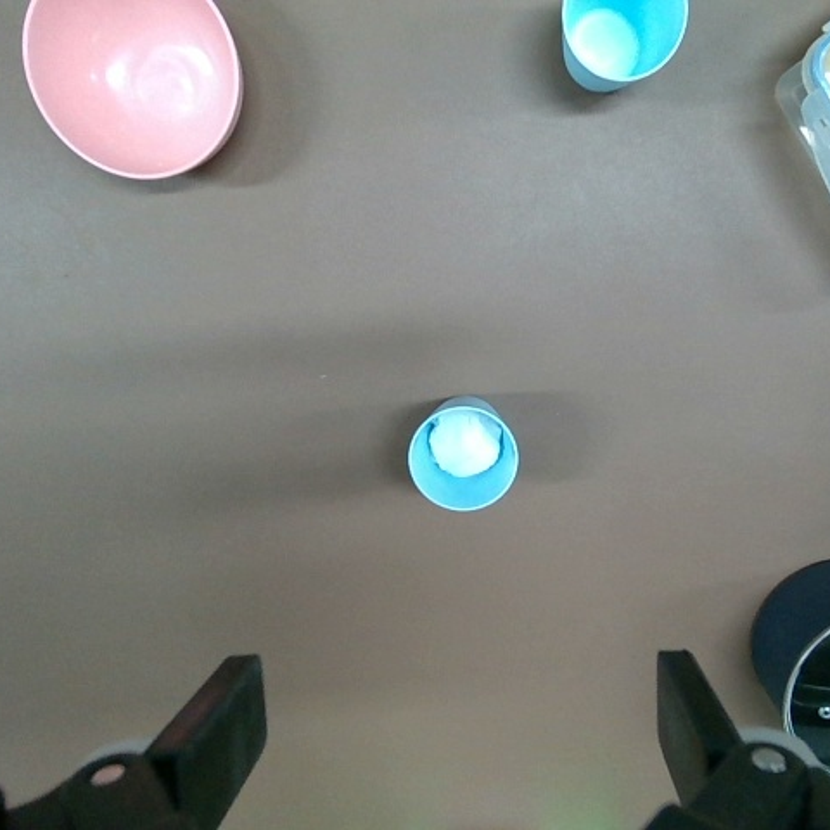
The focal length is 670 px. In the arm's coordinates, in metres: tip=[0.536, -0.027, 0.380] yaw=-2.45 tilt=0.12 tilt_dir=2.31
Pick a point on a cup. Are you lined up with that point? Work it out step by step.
Cup: at (459, 493)
Spot straight below the gripper: (485, 377)
Offset right in the picture ~ -0.021 m
Offset up in the picture ~ -0.077 m
Picture right, in the arm's axes = (cos(yaw), sin(yaw)) = (cos(-2.45), sin(-2.45)) = (-0.770, -0.638)
Picture up, in the arm's axes = (-sin(yaw), cos(yaw)) = (0.638, -0.770)
Move = offset right * picture right + offset up * picture up = -0.021 * (-0.770, -0.638) + (-0.077) * (0.638, -0.770) = (-0.033, 0.073) m
New position = tip + move = (0.536, -0.027) + (-0.033, 0.073) = (0.503, 0.046) m
Length of the move = sqrt((-0.033)**2 + 0.073**2) = 0.080 m
Lined up (within 0.02 m)? 0.080 >= 0.02, so no
